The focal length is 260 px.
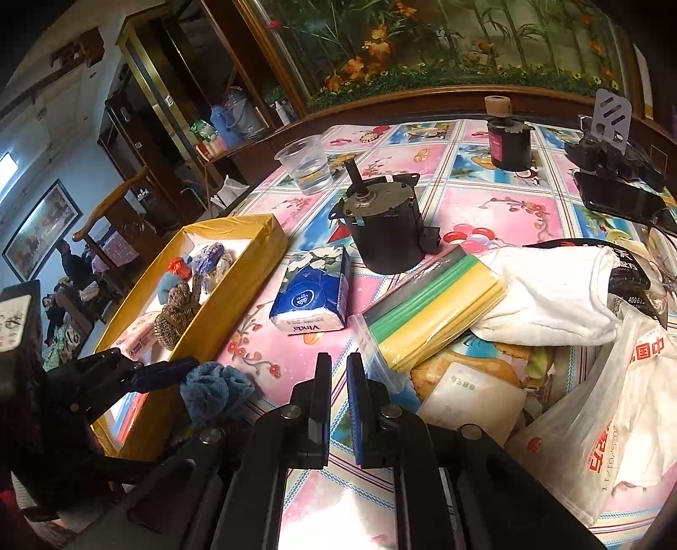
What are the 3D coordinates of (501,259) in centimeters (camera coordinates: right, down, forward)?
(10.2, -2.0, 13.5)

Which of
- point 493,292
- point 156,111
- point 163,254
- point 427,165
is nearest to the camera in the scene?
point 493,292

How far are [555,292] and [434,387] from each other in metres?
0.088

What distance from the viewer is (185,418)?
0.613ft

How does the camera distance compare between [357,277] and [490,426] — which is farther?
[357,277]

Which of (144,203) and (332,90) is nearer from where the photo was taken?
(332,90)

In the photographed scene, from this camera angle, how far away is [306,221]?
0.323m

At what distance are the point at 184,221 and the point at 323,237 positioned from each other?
10.989ft

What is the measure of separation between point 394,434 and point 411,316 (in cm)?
8.7

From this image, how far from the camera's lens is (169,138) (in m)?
2.802

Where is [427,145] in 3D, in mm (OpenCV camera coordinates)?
(154, -241, 358)

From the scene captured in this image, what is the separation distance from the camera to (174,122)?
5.105 ft

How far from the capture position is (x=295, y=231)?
12.39 inches

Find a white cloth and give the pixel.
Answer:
[559,292]

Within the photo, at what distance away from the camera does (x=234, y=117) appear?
1.325 m

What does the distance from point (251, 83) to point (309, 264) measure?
1.640 meters

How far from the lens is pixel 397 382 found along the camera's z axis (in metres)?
0.148

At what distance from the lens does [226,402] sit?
158 mm
